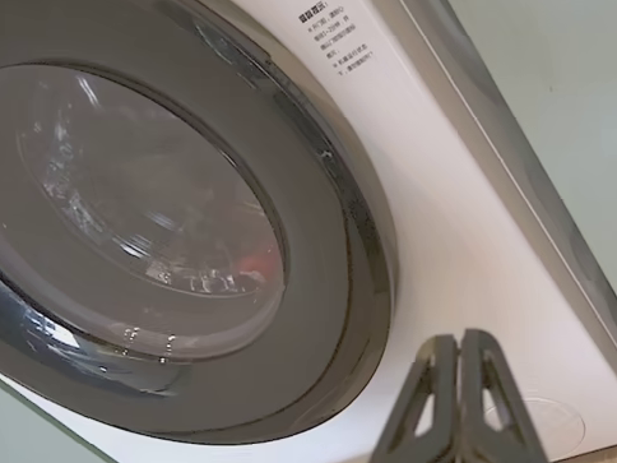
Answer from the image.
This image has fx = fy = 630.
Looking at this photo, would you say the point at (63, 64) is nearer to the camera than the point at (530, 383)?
yes
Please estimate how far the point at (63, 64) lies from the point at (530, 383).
47.0 cm
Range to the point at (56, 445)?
84.3 cm
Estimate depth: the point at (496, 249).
48.2 cm
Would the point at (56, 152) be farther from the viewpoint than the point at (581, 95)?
yes
